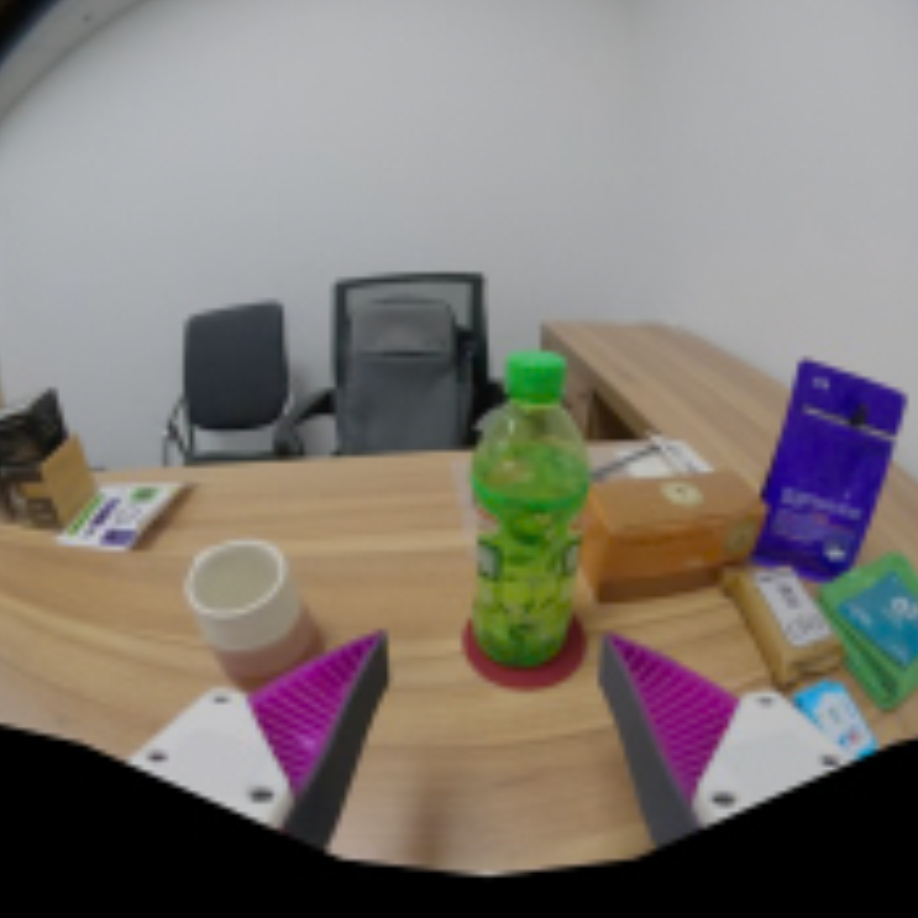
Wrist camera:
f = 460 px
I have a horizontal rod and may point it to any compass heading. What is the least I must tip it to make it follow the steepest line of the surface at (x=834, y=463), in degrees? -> 82
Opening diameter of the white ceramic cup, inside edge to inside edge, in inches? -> 2.5
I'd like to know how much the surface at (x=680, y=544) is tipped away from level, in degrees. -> 88
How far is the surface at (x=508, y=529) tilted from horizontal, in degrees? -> 89
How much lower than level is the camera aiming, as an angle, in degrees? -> 28
